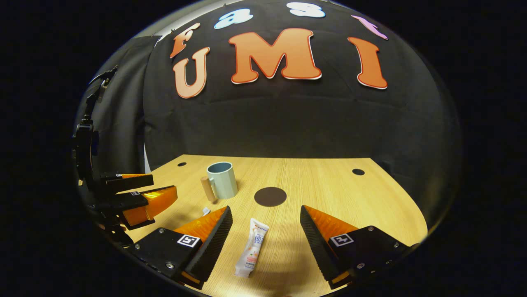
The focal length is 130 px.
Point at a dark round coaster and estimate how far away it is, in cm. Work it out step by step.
Location: (269, 196)
Opposite edges: (254, 196), (286, 196)
Size in pixels = 286 - 254 = 32 px
Actual size ≈ 8.8 cm
Distance from the camera = focal length · actual size / size in pixels = 130 · 8.8 / 32 = 35.8 cm
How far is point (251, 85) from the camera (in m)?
0.47
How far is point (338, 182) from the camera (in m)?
0.37
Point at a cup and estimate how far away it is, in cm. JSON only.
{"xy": [218, 182], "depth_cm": 32.4}
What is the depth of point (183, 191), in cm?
38.4
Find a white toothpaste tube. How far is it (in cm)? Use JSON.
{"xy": [258, 229], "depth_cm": 23.0}
